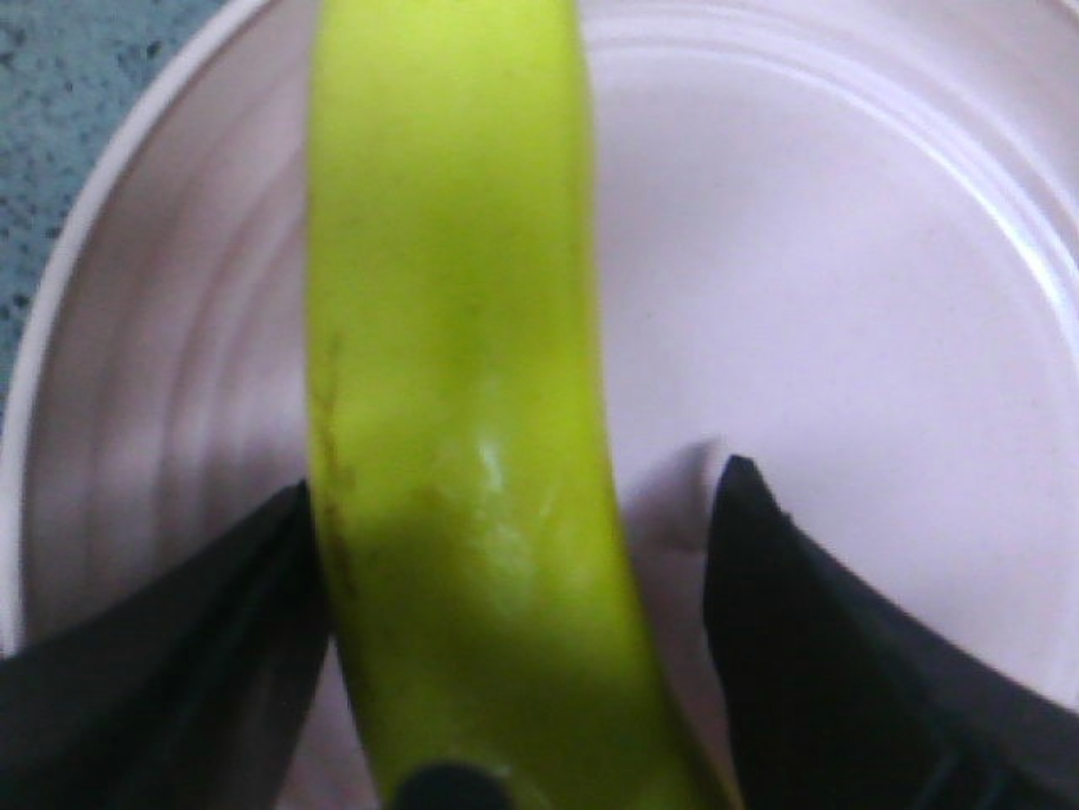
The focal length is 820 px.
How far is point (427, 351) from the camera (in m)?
0.10
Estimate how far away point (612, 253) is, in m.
0.14
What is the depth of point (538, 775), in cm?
9.2
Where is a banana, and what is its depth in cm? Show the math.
Position in the image: (447, 338)
Endpoints: (311, 446), (600, 388)
Size in pixels = sqrt((600 - 311)^2 + (446 - 388)^2) = 295 px
Physical size: about 3.7 cm
Depth = focal length * physical size / size in pixels = 820 * 3.7 / 295 = 10.3 cm
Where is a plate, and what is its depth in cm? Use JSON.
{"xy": [843, 306], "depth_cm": 14.7}
